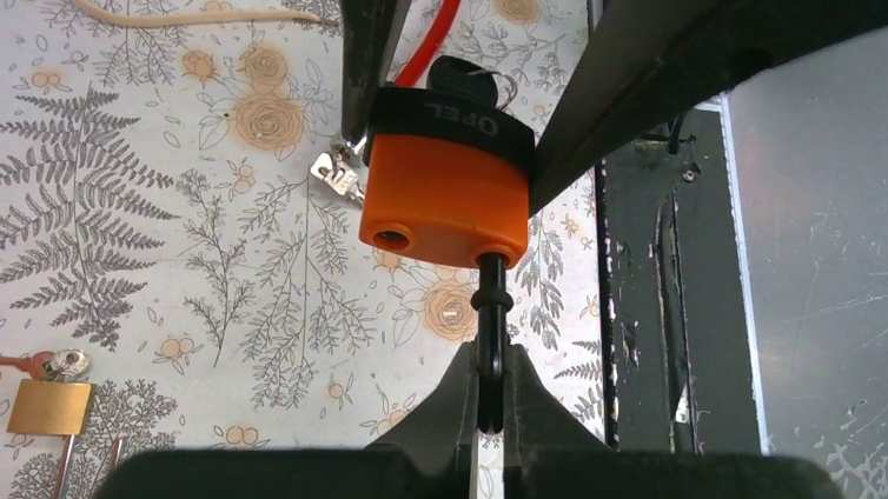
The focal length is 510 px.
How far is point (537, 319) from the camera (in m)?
0.352
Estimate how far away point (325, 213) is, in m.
0.326
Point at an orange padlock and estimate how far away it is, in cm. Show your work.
Pixel: (445, 214)
Endpoints: (441, 264), (455, 96)
Span in the image = sqrt((455 - 441)**2 + (264 - 96)**2) = 169 px
Real span ~ 4.4 cm
Distance = focal length * real span / span in the image = 510 * 4.4 / 169 = 13.3 cm
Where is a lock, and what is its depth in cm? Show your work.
Pixel: (50, 412)
Endpoints: (49, 434), (53, 381)
Span in the image = sqrt((53 - 49)**2 + (434 - 381)**2) = 53 px
Real span ~ 2.6 cm
Distance = focal length * real span / span in the image = 510 * 2.6 / 53 = 25.0 cm
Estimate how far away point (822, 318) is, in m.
0.424
